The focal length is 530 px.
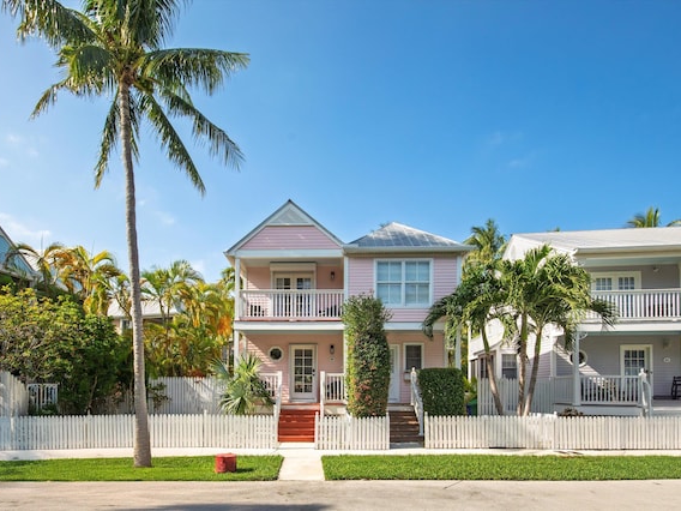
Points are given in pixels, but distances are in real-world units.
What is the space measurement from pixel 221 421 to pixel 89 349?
480 cm

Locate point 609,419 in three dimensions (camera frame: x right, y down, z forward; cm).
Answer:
(753, 458, 1469)

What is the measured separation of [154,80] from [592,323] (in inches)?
617

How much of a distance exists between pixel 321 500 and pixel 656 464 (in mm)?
8371

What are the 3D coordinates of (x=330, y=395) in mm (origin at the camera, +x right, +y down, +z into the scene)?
(-372, 5130, 19379)

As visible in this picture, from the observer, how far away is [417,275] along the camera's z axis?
19.7 meters

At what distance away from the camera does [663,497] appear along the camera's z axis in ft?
32.6

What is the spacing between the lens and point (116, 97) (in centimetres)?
1382

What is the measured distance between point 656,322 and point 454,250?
23.7 feet

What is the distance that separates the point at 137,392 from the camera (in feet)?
42.0

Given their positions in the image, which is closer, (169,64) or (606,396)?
(169,64)

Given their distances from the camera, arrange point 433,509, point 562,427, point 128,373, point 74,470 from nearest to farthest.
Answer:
point 433,509 → point 74,470 → point 562,427 → point 128,373

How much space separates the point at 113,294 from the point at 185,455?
33.0ft

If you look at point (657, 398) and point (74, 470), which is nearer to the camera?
point (74, 470)

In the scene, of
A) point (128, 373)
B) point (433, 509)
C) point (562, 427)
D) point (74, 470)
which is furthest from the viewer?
point (128, 373)

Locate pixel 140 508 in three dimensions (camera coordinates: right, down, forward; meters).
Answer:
(-3.40, 4.30, 9.04)

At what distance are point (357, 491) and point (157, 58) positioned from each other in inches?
414

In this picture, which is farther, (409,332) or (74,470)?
(409,332)

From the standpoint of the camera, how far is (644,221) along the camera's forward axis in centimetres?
3741

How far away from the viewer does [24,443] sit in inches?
565

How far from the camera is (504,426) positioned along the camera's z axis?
14.9 m

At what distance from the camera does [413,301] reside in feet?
64.2

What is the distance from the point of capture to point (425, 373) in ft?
52.9
